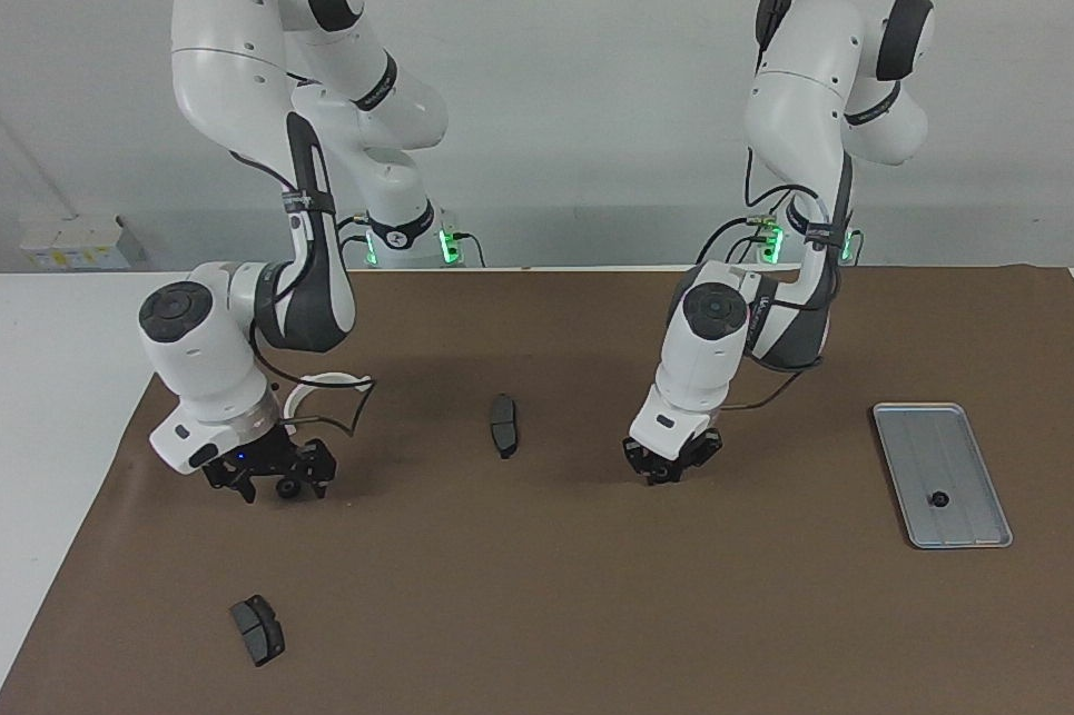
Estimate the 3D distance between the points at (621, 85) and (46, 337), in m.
1.250
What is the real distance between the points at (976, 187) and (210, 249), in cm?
217.7
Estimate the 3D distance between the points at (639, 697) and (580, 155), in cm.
138.0
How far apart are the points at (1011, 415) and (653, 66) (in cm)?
109.2
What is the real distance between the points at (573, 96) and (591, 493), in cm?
108.8
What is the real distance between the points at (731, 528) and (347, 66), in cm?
85.3
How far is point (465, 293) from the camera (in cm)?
120.9
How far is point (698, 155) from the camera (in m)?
1.785
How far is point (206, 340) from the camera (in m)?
0.670
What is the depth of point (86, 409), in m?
1.042
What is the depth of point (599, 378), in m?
1.101
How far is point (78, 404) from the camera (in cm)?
104.7
